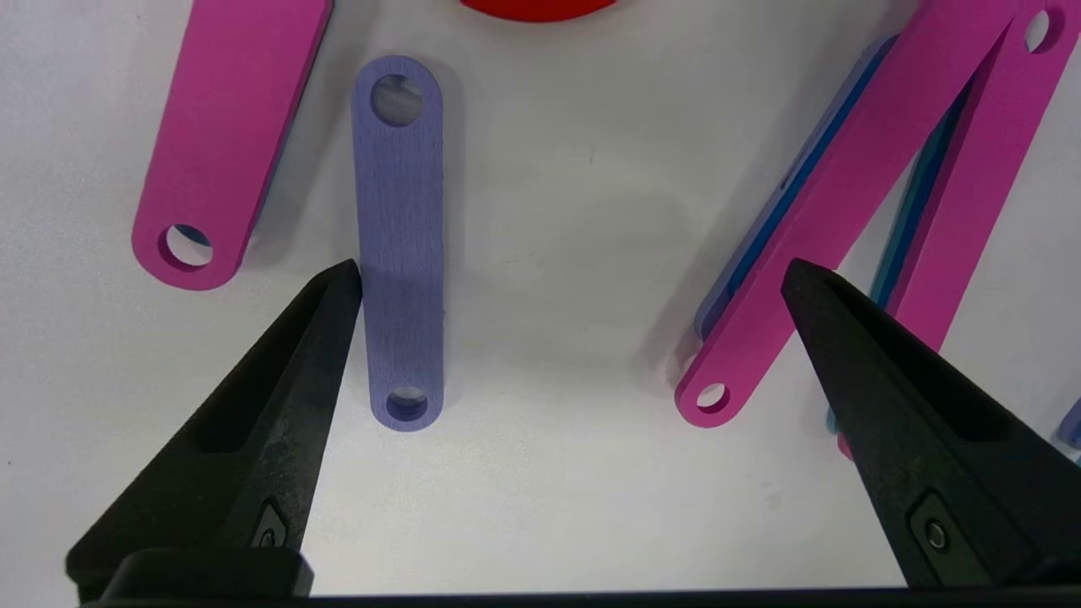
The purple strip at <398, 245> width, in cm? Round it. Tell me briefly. Side to side, the width of the purple strip at <398, 245> is about 2 centimeters.
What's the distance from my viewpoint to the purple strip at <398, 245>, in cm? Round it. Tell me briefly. Along the camera's viewing axis, the purple strip at <398, 245> is 12 centimeters out.
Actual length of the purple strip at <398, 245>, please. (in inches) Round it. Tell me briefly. The length of the purple strip at <398, 245> is about 3 inches.
